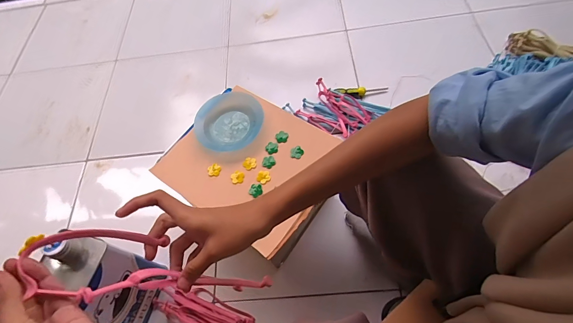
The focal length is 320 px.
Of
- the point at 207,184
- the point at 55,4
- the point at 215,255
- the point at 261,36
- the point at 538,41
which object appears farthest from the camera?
the point at 261,36

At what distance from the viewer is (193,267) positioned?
0.31m

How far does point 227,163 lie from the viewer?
570 mm

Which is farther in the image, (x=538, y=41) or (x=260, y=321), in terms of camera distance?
(x=538, y=41)

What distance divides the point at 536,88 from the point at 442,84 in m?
0.08

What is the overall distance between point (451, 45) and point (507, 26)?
0.525 feet

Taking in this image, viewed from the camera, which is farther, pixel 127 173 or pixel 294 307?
pixel 127 173

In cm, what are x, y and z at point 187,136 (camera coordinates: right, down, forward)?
(-17.9, -4.6, 58.4)

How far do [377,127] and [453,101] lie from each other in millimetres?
73

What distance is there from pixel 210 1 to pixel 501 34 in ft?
3.42

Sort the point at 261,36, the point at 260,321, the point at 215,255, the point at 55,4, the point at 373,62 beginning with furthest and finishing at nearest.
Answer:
the point at 261,36 → the point at 55,4 → the point at 373,62 → the point at 260,321 → the point at 215,255

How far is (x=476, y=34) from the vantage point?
1006mm

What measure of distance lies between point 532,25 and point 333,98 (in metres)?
0.68

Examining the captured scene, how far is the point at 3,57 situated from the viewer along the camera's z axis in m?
1.18

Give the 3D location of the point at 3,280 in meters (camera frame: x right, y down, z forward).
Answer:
(-0.215, 0.090, 0.245)

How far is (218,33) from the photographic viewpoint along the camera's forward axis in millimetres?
1430

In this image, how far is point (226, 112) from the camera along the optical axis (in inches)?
23.91

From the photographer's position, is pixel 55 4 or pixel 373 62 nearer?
pixel 373 62

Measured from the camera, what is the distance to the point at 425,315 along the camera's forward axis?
19.95 inches

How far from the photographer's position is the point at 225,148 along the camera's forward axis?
575 millimetres

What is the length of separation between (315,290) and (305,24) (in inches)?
48.72

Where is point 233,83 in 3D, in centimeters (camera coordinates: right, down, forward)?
(-38.5, -56.4, 232.9)

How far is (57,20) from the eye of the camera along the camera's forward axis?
3.902 feet
